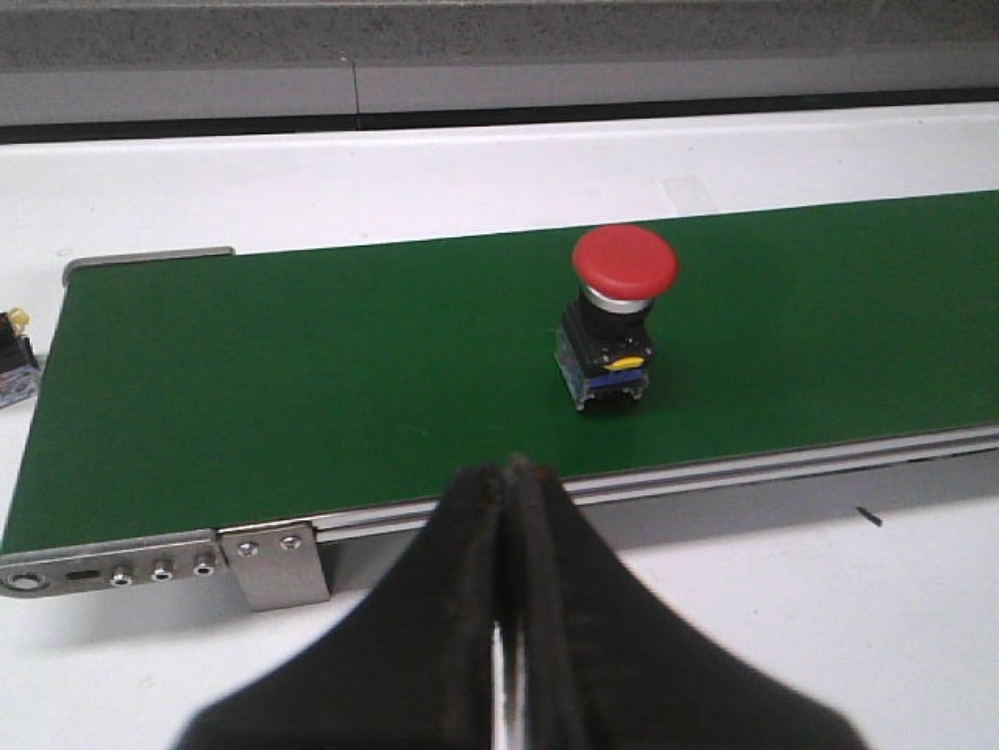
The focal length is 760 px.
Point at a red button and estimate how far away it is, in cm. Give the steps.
Pixel: (622, 261)
Edges: (573, 262), (676, 262)
Apparent size = 676 − 573 = 103 px
Real size ≈ 3.7 cm
Depth = focal length × real size / apparent size = 760 × 3.7 / 103 = 27.3 cm
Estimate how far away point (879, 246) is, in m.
0.408
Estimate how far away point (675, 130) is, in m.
0.596
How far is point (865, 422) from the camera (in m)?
0.330
